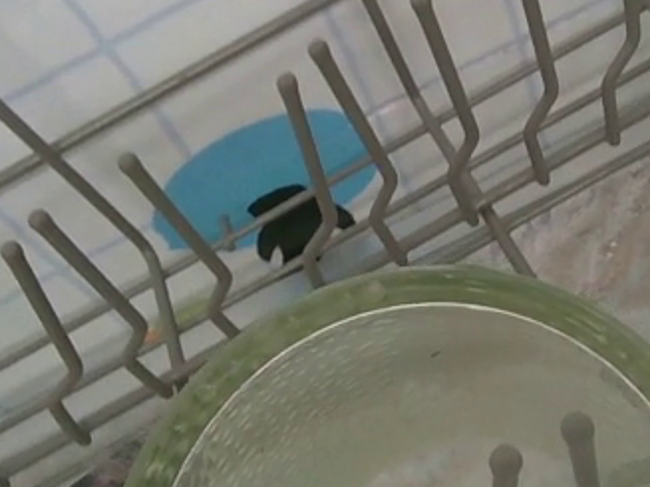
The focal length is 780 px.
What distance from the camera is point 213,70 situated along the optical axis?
10.24 inches

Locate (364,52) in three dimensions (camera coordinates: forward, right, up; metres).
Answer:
(0.270, 0.014, 0.066)

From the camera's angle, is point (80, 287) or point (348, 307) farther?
point (80, 287)

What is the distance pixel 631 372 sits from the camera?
0.085m

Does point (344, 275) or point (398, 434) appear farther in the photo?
point (344, 275)

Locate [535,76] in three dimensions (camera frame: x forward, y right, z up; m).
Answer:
(0.281, 0.079, 0.062)

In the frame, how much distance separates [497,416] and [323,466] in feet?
0.075

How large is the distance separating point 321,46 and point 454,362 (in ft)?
0.602

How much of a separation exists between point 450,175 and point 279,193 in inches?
2.86

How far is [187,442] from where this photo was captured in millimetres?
88

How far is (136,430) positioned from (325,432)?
0.712 ft

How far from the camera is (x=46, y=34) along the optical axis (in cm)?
24.4

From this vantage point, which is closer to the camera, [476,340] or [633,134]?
[476,340]

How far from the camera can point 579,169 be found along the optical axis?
0.268 metres

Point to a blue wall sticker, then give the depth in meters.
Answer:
(261, 177), 0.301 meters

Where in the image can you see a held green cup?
(438, 480)

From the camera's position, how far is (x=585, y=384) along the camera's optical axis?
3.57 inches

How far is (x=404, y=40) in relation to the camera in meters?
0.268

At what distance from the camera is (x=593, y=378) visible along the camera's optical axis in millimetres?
89
